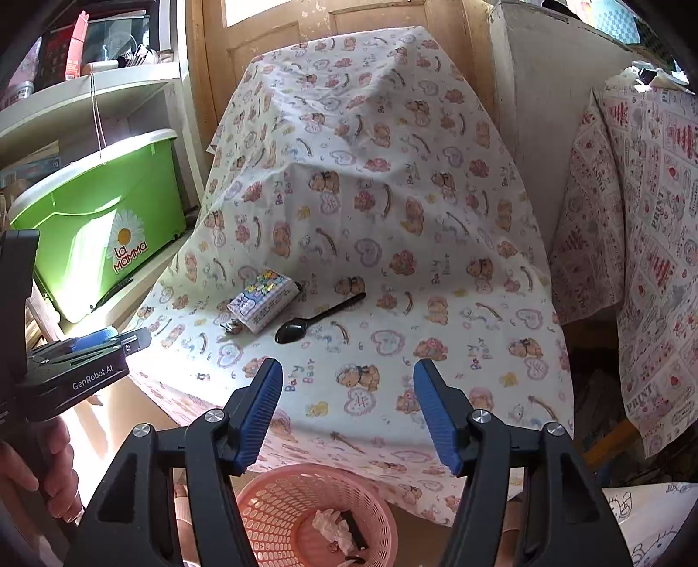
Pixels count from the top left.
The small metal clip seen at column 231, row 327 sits 29.2cm from the camera.
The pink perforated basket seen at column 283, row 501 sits 37.0cm from the camera.
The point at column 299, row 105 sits 33.7cm from the camera.
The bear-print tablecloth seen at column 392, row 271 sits 32.5cm from the camera.
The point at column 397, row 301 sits 30.9cm from the camera.
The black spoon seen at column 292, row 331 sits 28.3cm from the camera.
